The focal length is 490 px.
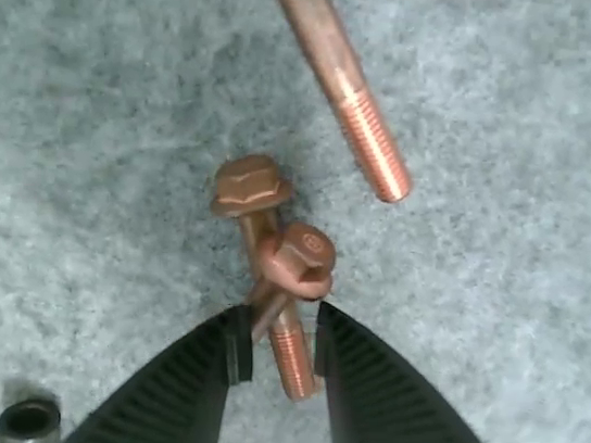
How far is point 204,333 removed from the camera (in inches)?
4.27

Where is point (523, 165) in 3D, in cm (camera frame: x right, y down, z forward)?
(5.9, -1.4, 13.0)

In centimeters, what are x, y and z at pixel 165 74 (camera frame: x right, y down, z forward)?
(-3.2, -3.6, 11.9)

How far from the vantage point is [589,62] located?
122 mm

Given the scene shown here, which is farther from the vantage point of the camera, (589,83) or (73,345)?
(73,345)

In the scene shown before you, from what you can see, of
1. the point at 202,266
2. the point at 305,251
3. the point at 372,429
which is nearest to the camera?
the point at 372,429

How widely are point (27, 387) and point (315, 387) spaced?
9.1 cm

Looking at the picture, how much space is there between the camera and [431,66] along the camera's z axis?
4.76 inches

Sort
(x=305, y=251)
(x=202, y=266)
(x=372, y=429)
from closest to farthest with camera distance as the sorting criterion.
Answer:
(x=372, y=429)
(x=305, y=251)
(x=202, y=266)

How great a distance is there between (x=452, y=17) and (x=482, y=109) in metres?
0.023

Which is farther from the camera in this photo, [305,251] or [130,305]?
[130,305]

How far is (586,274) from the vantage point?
142 millimetres

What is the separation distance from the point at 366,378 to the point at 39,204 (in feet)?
0.316

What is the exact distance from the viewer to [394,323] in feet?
0.481

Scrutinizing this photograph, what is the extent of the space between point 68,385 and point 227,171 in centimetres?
9.1

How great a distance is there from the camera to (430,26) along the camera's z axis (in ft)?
0.386

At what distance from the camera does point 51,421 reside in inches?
5.80

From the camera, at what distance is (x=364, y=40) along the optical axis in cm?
11.8

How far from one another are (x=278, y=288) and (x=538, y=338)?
3.39 inches

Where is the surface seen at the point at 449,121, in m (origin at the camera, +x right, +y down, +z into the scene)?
(0.039, -0.025, 0.126)

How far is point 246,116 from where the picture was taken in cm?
12.4

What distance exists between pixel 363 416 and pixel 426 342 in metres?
0.069

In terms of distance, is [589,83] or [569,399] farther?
[569,399]
